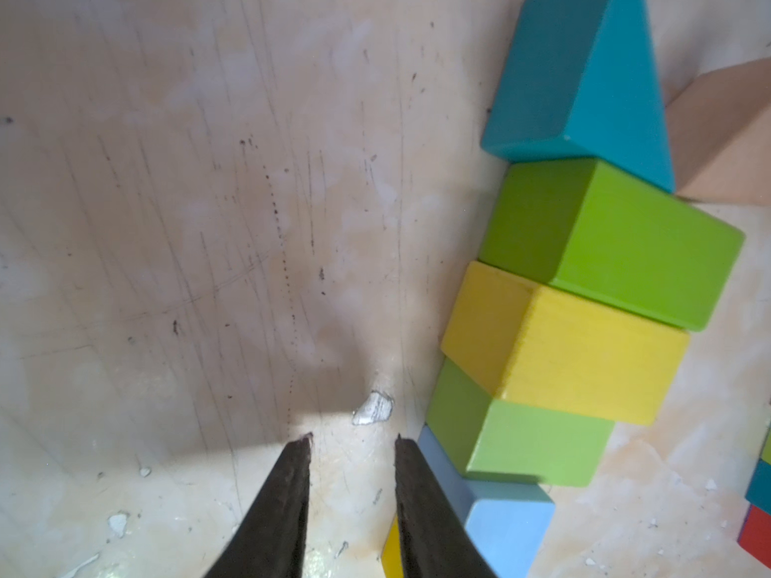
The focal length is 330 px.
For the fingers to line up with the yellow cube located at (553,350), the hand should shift 5.2 cm right.
